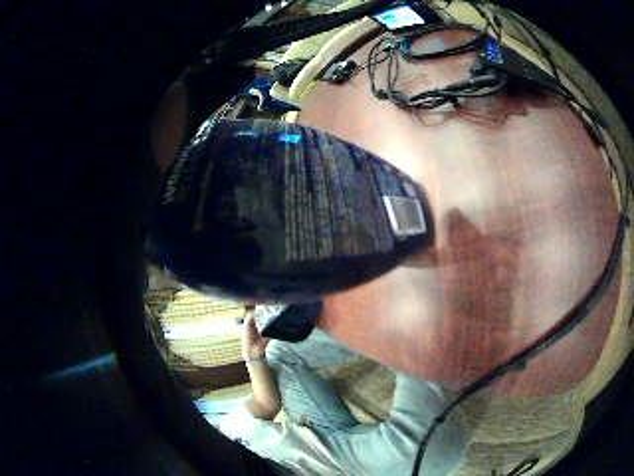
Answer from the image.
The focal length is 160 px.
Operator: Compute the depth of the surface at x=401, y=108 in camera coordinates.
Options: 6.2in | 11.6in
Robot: 6.2in
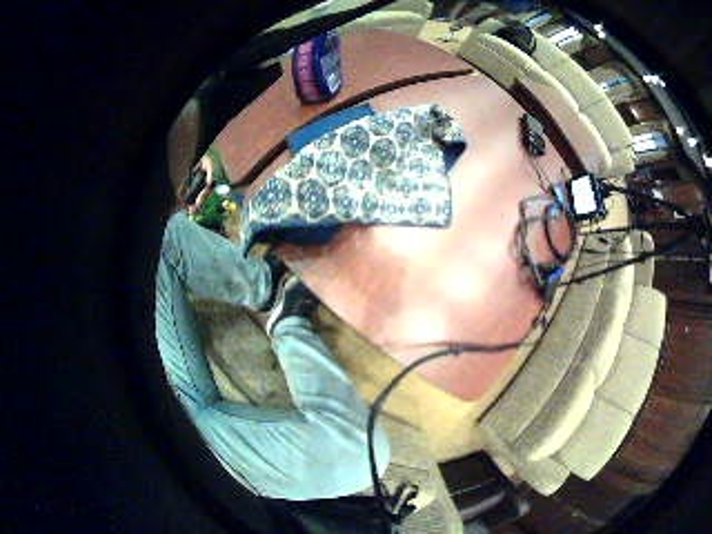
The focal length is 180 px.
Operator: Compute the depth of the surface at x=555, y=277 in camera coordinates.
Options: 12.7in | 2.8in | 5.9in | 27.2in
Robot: 12.7in
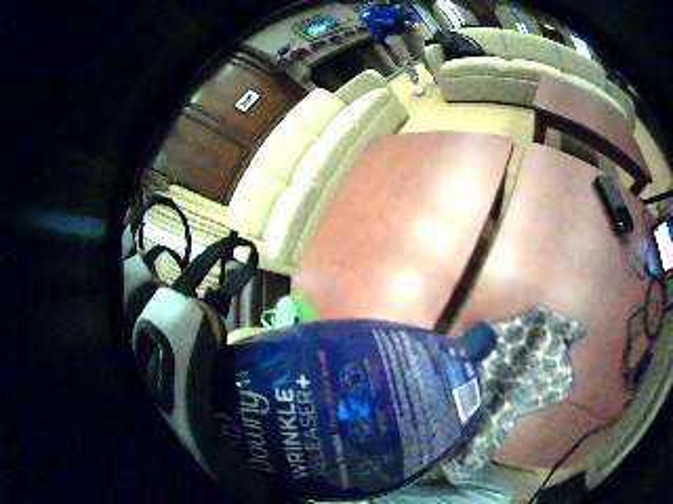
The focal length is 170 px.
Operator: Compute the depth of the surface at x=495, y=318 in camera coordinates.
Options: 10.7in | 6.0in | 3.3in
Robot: 10.7in
